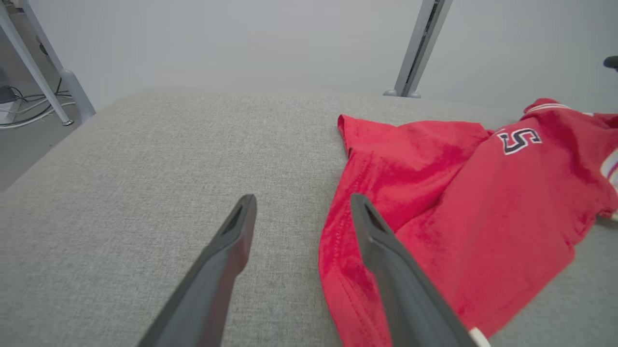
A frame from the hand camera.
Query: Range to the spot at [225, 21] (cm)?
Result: 56.4 centimetres from the camera.
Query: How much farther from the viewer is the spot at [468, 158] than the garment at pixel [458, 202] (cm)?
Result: Looks like 4.7 centimetres.
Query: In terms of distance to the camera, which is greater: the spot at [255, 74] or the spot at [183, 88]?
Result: The spot at [255, 74] is the more distant one.
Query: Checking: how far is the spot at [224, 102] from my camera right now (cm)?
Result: I'd say 32.5 centimetres.
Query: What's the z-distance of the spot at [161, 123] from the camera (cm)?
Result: It's about 27.5 centimetres away.
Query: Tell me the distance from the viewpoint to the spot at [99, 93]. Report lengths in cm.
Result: Its depth is about 69.2 centimetres.
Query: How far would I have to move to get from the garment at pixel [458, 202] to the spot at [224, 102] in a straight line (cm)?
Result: About 29.6 centimetres apart.
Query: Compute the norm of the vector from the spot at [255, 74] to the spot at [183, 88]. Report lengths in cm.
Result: It comes to 33.1 centimetres.
